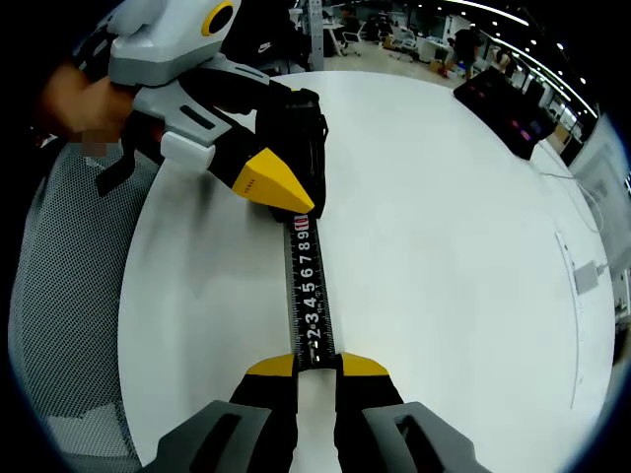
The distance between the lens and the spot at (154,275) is 150 mm.
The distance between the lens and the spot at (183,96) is 84 mm.
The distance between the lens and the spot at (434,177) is 181 mm.
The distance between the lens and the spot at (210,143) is 90 mm.
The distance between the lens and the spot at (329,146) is 199 mm.
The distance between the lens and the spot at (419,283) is 140 mm.
